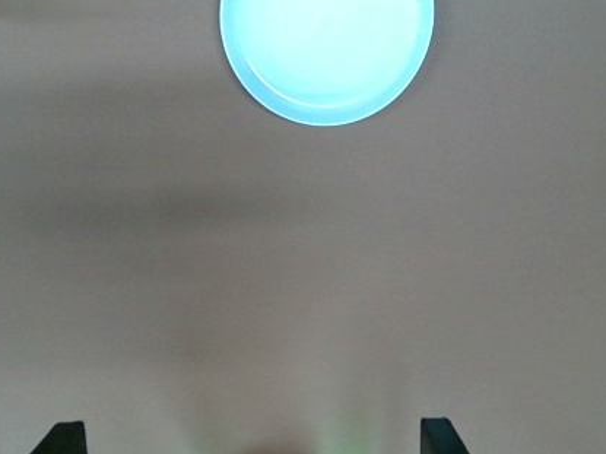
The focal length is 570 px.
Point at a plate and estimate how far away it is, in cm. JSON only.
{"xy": [327, 13], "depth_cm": 49.6}
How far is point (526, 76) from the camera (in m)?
0.516
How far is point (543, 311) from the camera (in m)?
0.609
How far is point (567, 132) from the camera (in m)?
0.535
